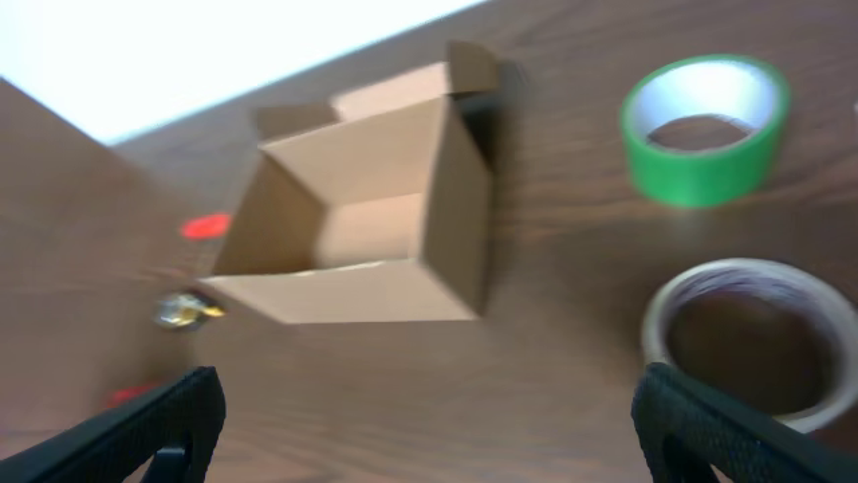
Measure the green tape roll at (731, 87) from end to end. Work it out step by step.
True size ≈ 10.2 cm
Endpoints: (705, 57), (705, 205)
Size in pixels = 205 − 57 = 148 px
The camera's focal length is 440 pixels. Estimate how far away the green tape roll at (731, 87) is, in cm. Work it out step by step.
Distance = focal length × true size ÷ size in pixels = 440 × 10.2 ÷ 148 = 30.3 cm
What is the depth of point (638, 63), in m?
0.370
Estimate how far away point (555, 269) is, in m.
0.312
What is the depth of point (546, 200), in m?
0.343
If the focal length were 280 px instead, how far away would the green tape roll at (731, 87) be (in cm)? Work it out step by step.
Distance = focal length × true size ÷ size in pixels = 280 × 10.2 ÷ 148 = 19.3 cm
